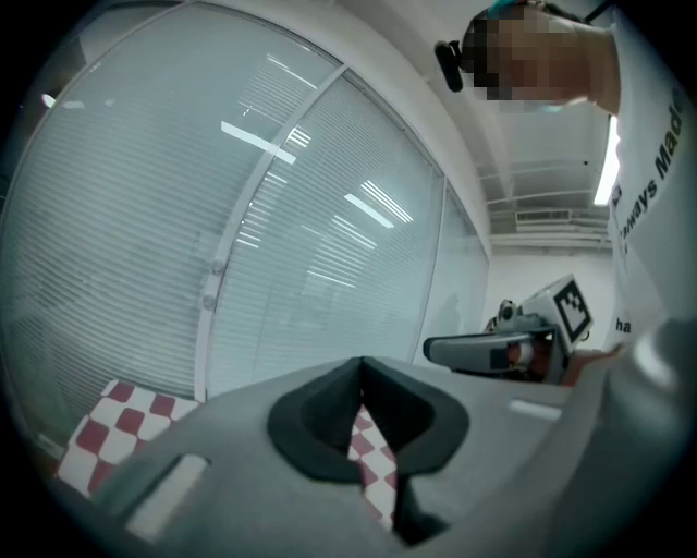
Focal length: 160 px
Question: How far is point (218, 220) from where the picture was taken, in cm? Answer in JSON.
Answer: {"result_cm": 37}

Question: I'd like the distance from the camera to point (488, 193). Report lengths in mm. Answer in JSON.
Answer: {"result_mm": 2279}

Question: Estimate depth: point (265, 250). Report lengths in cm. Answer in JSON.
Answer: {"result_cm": 47}

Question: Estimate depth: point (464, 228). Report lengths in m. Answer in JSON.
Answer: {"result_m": 1.58}

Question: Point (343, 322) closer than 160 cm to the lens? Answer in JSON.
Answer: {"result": true}

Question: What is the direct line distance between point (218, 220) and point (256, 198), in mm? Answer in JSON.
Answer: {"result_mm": 133}

